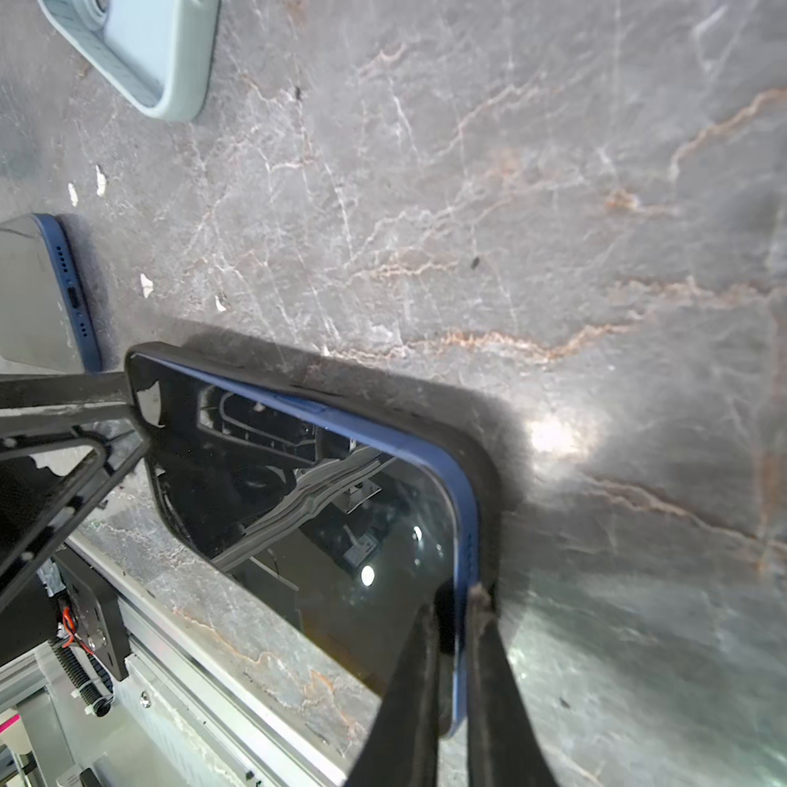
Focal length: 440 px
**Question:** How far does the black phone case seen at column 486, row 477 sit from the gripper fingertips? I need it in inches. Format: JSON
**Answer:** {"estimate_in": 1.2}

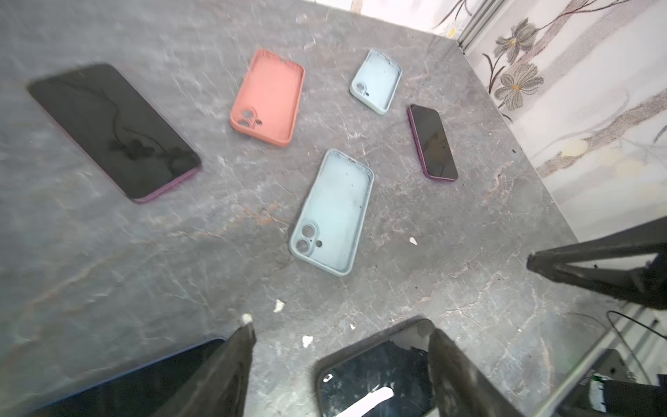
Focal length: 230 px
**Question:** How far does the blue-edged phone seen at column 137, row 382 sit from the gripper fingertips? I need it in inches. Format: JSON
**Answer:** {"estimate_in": 6.9}

